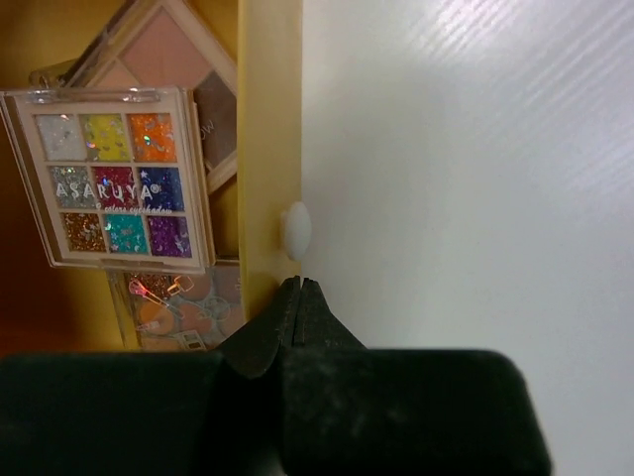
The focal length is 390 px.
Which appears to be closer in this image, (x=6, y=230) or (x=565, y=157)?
(x=565, y=157)

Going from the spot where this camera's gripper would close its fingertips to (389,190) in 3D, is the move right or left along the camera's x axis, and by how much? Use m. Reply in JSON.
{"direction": "right", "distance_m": 0.036}

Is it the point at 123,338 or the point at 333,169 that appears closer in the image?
the point at 333,169

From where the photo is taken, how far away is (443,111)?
0.490 ft

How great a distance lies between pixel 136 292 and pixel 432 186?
0.14m

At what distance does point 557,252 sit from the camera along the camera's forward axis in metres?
0.16

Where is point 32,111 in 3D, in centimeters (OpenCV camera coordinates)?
(-11.7, -5.1, 15.6)

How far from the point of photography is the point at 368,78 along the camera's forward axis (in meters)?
0.15

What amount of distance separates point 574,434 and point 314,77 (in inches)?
8.23

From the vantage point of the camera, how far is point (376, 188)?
0.541ft

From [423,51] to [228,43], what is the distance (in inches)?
2.96

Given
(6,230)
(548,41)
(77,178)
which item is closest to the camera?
(548,41)

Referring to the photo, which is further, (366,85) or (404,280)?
(404,280)

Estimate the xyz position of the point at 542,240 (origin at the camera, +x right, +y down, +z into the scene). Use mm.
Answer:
(92, 1, 159)

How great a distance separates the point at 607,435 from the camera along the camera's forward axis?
0.19m

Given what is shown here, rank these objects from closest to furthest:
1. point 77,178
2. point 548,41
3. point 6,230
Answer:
point 548,41 < point 77,178 < point 6,230

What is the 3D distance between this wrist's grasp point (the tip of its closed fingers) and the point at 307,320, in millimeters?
49

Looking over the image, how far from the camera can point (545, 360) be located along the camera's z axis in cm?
17.9

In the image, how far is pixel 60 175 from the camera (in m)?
0.16

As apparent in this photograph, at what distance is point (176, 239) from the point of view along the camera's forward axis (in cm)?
16.3

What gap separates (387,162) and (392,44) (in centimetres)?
4.4

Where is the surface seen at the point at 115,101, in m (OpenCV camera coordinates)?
(-0.080, -0.053, 0.150)

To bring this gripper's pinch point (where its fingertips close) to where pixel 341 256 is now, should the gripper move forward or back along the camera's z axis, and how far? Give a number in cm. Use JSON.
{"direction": "forward", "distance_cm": 3.0}

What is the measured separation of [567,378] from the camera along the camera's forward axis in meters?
0.18

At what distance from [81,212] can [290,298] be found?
10.9 centimetres

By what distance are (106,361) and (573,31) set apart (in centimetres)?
16.6

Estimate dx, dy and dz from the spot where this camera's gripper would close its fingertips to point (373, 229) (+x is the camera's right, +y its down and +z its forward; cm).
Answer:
(3.0, -2.2, 2.3)
